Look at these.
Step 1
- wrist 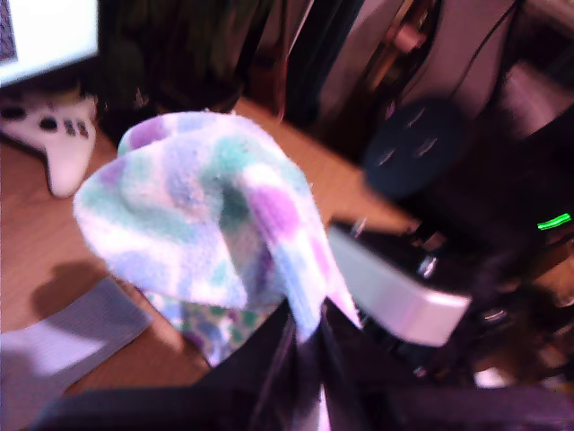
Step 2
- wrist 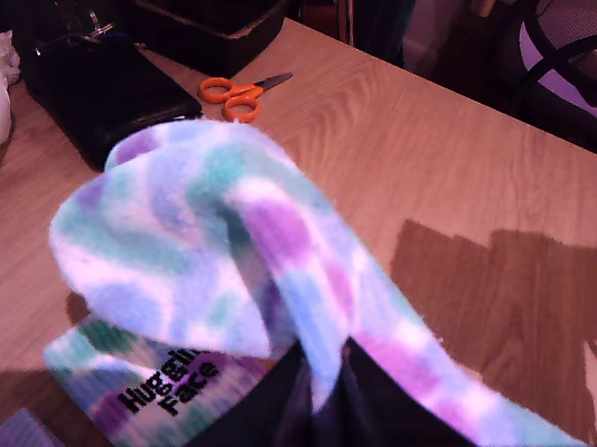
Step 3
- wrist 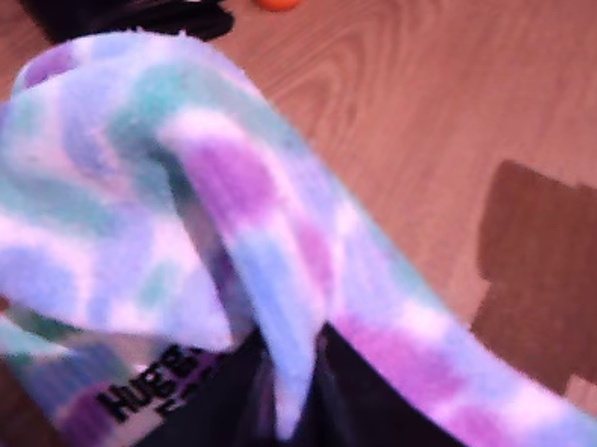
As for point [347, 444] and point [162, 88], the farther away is point [162, 88].
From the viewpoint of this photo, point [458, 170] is 32.2 centimeters away.
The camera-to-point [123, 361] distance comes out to 21.7 centimeters.
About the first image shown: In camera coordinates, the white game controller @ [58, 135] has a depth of 47.6 centimeters.
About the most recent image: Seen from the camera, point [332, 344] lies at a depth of 11.8 centimeters.
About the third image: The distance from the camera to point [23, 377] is 21.8 centimeters.
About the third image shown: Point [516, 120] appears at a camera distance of 35.2 centimeters.
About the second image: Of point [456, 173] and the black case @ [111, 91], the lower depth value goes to the black case @ [111, 91].
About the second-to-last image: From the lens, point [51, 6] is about 37.6 centimeters away.
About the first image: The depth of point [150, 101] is 62.2 centimeters.
